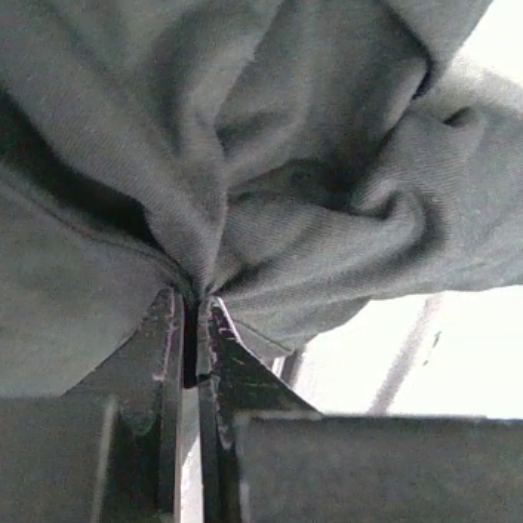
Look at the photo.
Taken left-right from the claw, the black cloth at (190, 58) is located 0.1 cm to the left.
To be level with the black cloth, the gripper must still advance 4.7 cm.
